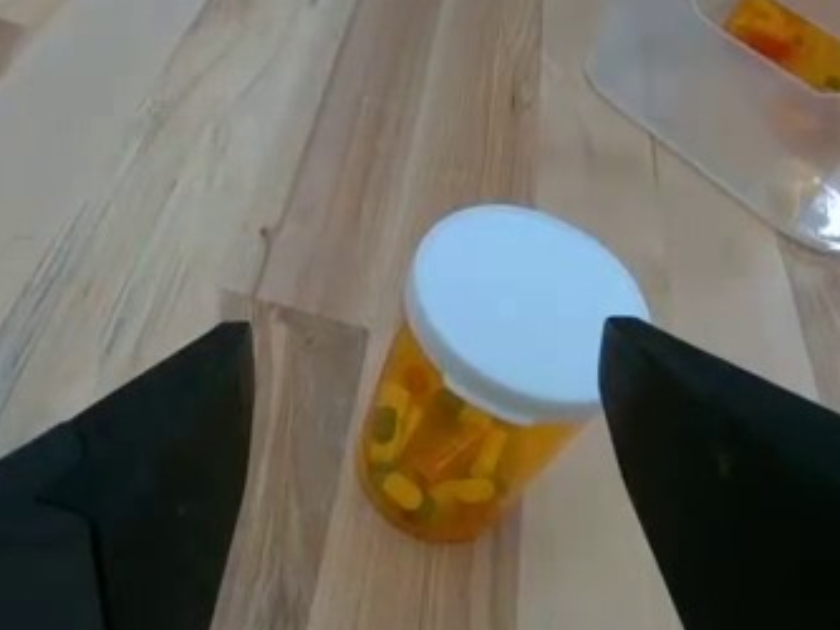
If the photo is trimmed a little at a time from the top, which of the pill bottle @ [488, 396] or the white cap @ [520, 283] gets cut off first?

the white cap

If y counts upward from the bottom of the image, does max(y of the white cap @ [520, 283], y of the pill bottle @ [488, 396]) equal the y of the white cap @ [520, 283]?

yes

